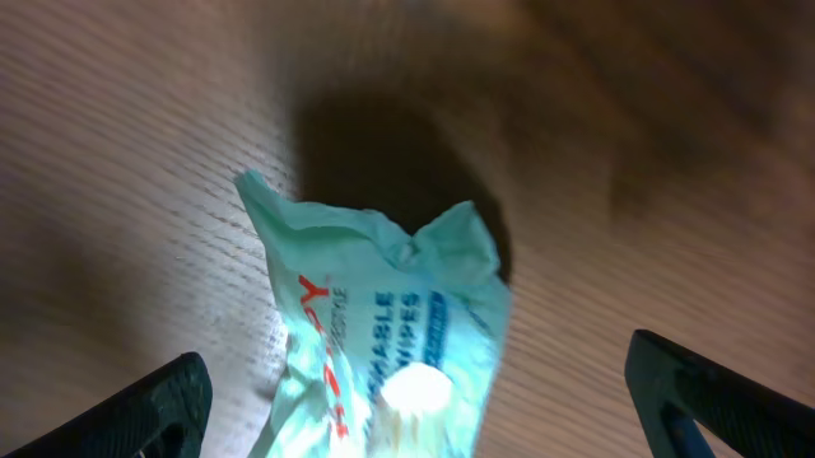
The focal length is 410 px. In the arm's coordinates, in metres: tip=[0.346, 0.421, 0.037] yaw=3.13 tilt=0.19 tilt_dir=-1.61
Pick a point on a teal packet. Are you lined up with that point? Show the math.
Teal packet: at (395, 299)
Going straight down, the gripper lands at: (402, 358)
Offset right in the picture ≈ -0.002 m
Offset up in the picture ≈ 0.015 m
Picture right, in the arm's axes = (cos(yaw), sin(yaw)) = (cos(3.13), sin(3.13)) = (-1.000, 0.012)
Picture up, in the arm's axes = (-sin(yaw), cos(yaw)) = (-0.012, -1.000)
Move = offset right × picture right + offset up × picture up = -0.002 × (-1.000, 0.012) + 0.015 × (-0.012, -1.000) = (0.002, -0.015) m
Target = tip + move = (0.346, 0.421) + (0.002, -0.015) = (0.348, 0.406) m
Distance to move = √(0.002² + (-0.015)²) = 0.015 m
Lined up (within 0.02 m)? 0.015 < 0.02, so yes
